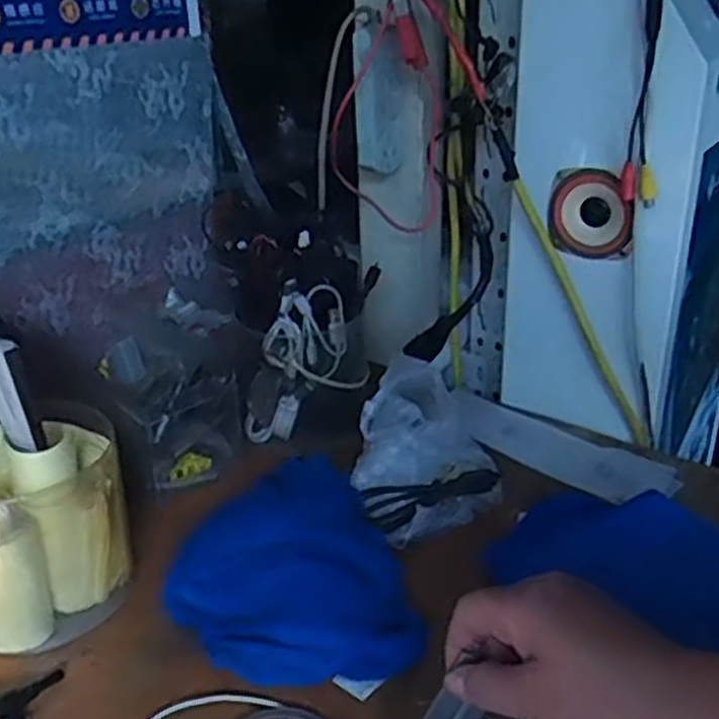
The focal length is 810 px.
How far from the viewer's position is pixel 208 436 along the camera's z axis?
26.74 inches

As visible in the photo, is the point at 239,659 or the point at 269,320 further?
the point at 269,320

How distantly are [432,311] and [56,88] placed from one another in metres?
0.42

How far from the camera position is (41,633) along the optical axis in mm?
534

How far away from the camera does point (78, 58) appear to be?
2.376ft

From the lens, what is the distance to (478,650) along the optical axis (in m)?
0.38

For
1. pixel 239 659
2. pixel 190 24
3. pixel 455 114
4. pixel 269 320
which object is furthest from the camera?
pixel 190 24

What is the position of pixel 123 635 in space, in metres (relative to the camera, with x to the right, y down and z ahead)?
(-0.158, 0.184, 0.539)

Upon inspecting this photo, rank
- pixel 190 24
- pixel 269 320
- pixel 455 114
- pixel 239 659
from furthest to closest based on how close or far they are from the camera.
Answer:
pixel 190 24 > pixel 455 114 > pixel 269 320 > pixel 239 659

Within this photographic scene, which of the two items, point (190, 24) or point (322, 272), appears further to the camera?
point (190, 24)

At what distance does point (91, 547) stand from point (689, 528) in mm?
422

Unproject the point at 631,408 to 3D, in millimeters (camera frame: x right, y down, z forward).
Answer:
(245, 44, 724)

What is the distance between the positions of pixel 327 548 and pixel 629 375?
33.1cm

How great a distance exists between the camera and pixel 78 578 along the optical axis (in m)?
0.55

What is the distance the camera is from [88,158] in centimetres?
75.0

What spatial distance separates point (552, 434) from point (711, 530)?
0.575 feet

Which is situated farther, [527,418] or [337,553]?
[527,418]

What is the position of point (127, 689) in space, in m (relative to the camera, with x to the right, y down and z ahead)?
(-0.144, 0.205, 0.501)

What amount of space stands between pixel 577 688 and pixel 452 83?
0.55 metres

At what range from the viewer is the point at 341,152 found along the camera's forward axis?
0.78 meters

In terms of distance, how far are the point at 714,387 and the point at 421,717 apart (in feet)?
2.13

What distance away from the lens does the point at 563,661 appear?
338 mm

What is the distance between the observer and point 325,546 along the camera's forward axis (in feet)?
1.77
